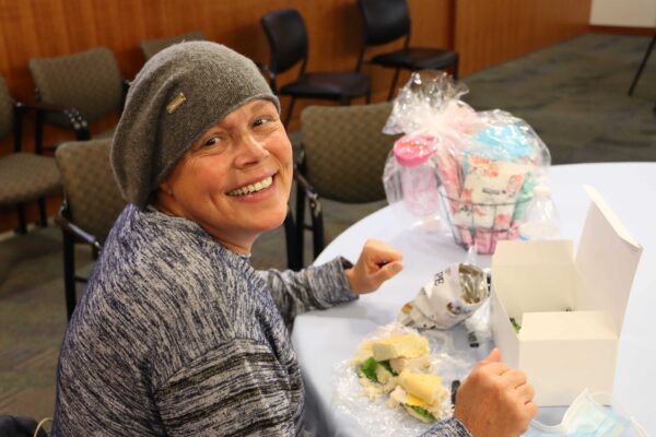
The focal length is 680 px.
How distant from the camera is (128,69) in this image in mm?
4043

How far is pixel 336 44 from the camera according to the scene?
516 centimetres

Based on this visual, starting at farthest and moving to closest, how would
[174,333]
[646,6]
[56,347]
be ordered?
1. [646,6]
2. [56,347]
3. [174,333]

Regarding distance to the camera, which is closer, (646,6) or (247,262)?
(247,262)

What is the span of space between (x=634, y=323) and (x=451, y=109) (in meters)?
0.64

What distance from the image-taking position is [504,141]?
149 centimetres

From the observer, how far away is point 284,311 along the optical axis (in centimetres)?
136

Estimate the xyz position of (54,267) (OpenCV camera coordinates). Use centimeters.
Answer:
(-133, 24, 330)

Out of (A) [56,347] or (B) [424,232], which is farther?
(A) [56,347]

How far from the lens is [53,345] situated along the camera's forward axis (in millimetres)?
2674

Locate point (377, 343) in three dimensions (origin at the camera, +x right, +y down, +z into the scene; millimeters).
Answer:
(82, 206, 1121)

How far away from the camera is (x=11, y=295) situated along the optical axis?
306 centimetres

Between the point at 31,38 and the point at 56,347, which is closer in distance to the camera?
the point at 56,347

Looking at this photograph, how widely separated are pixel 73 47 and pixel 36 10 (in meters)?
0.28

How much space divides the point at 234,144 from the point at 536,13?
23.6 ft

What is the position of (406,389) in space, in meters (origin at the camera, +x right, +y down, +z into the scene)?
(0.12, 0.27, 1.06)

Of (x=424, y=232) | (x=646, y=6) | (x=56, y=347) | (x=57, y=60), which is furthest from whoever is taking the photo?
(x=646, y=6)

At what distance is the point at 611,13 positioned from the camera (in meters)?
8.36

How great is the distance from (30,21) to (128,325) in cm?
315

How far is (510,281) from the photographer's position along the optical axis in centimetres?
119

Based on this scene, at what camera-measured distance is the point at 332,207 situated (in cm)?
370

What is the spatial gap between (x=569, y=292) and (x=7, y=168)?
2.73 m

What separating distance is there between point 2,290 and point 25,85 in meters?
1.14
